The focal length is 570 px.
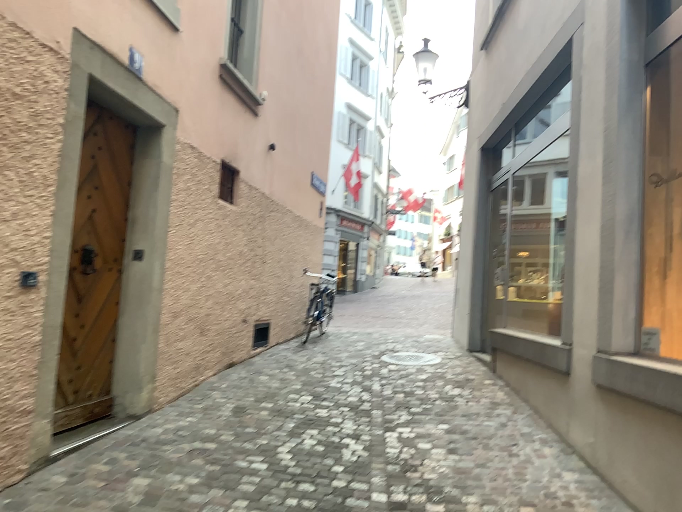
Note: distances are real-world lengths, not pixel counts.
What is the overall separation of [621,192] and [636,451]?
1.46 m

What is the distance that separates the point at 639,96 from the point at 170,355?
12.3ft

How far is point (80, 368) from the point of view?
12.0 ft

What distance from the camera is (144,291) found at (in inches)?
162

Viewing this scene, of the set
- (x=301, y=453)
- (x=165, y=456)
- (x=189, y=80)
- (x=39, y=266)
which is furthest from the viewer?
(x=189, y=80)

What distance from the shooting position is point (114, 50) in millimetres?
3506

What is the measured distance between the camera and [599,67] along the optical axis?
3.58 m

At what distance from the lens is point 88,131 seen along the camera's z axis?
3.66 m

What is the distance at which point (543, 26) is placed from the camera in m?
4.69

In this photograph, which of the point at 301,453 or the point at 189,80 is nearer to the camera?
the point at 301,453

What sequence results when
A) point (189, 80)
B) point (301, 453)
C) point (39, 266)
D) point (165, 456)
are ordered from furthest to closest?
point (189, 80)
point (301, 453)
point (165, 456)
point (39, 266)

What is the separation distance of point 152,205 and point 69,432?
165cm

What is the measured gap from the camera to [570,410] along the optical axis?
12.3ft

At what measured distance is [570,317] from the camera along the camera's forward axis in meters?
3.90

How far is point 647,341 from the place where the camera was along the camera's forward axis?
3.22 meters

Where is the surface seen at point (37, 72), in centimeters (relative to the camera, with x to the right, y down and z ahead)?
(-148, -91, 282)

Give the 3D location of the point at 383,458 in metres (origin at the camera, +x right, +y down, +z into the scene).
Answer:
(0.30, 1.27, 3.58)

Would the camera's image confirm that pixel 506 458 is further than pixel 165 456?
Yes

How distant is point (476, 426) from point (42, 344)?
2.98 meters

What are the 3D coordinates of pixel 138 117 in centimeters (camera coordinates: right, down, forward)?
(-142, -100, 411)

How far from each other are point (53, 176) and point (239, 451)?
1933mm

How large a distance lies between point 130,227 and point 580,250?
3.11 m
